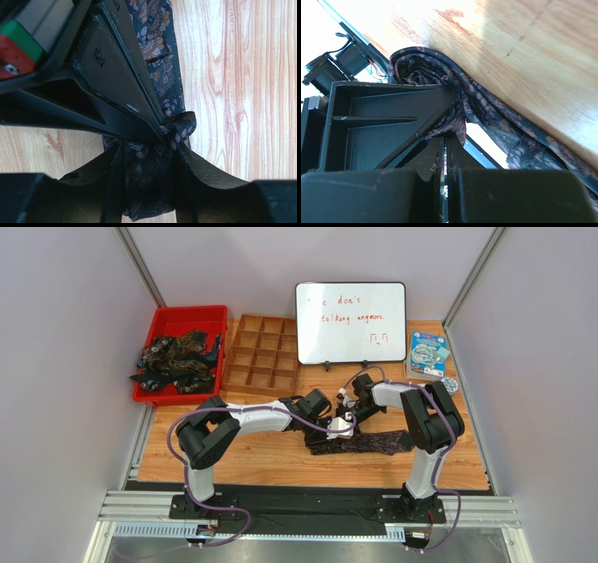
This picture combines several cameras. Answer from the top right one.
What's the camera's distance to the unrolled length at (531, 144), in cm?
Roughly 10.3 centimeters.
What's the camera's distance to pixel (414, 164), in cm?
Roughly 8.3 centimeters.
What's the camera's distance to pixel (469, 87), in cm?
Roughly 12.3 centimeters.
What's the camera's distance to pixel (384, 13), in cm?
Roughly 17.1 centimeters.
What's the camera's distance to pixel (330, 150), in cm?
Roughly 11.1 centimeters.
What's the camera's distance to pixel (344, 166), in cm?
Roughly 11.8 centimeters.
